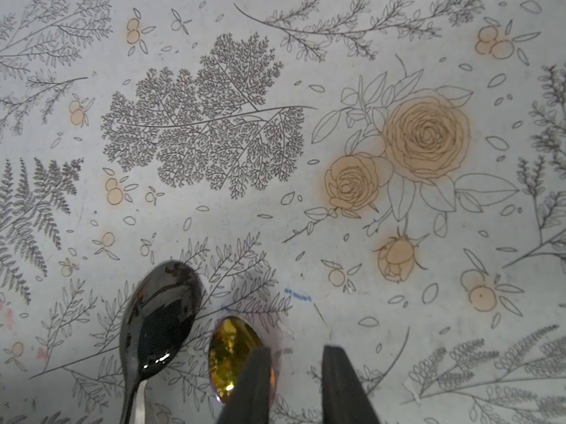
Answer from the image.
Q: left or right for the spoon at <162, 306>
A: Pretty sure it's left.
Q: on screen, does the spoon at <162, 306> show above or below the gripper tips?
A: The spoon at <162, 306> appears above the gripper tips in the frame.
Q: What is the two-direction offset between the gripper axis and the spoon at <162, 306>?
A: It's 69 mm left and 44 mm down.
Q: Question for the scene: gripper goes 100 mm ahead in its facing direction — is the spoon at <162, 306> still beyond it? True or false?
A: false
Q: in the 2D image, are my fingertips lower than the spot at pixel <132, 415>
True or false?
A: False.
